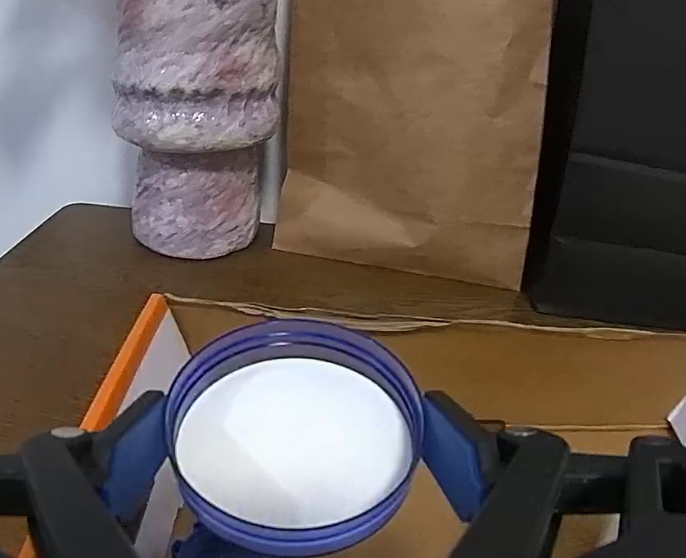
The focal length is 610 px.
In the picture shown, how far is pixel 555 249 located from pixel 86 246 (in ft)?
1.270

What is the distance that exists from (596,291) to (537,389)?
16.5 centimetres

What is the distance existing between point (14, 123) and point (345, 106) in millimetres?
364

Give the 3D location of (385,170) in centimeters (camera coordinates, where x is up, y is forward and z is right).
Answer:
(8.6, 48.3, 3.4)

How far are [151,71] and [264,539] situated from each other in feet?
1.192

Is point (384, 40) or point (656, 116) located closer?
point (656, 116)

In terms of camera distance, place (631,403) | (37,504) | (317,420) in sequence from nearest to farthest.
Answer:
(37,504) < (317,420) < (631,403)

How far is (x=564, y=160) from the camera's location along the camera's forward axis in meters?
0.426

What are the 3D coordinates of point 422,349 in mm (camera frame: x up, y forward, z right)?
(-37, 318, 42)

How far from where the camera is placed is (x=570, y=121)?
41.6 centimetres

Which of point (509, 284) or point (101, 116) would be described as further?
point (101, 116)

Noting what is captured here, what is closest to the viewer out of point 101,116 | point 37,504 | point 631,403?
point 37,504

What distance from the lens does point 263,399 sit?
151 mm

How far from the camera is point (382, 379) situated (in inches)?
6.13

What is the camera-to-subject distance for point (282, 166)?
1.795 feet

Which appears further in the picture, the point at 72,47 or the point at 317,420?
the point at 72,47

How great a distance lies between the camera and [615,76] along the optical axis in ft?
1.282

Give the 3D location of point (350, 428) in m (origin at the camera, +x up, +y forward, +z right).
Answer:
(-0.036, 0.147, 0.002)

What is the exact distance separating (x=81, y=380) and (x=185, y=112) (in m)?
0.201

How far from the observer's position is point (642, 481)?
3.37 inches

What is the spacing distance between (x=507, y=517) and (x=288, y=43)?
1.571 ft

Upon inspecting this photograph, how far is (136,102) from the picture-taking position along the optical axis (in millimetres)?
421

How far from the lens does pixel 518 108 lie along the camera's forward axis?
451mm
